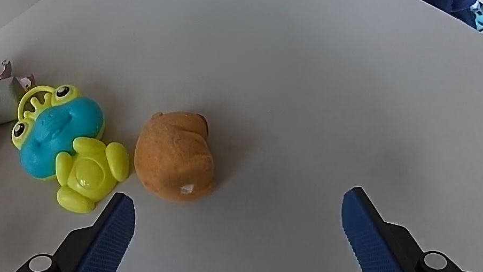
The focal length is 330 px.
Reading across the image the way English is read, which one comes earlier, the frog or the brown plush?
the frog
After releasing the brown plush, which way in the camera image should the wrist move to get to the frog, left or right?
left
